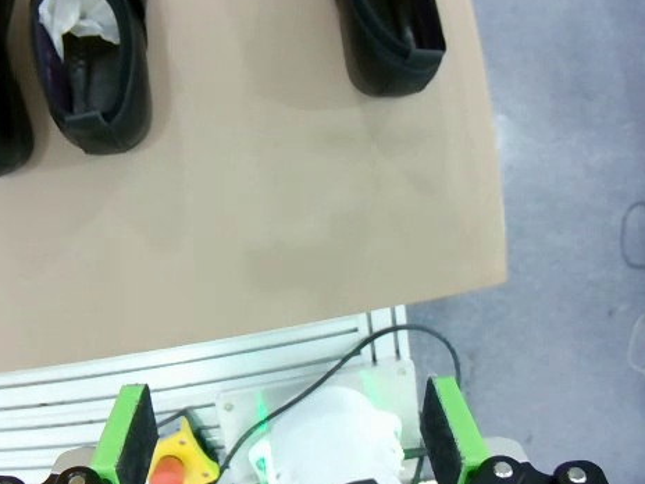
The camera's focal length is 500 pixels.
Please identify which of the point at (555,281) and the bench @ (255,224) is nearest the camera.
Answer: the bench @ (255,224)
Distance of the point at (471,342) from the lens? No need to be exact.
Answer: ~5ft
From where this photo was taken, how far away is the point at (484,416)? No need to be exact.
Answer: ~5ft
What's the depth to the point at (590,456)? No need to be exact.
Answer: ~5ft
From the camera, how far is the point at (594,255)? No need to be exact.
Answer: ~5ft
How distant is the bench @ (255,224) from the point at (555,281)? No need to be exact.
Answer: ~4ft
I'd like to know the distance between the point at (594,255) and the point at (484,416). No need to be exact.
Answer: ~2ft
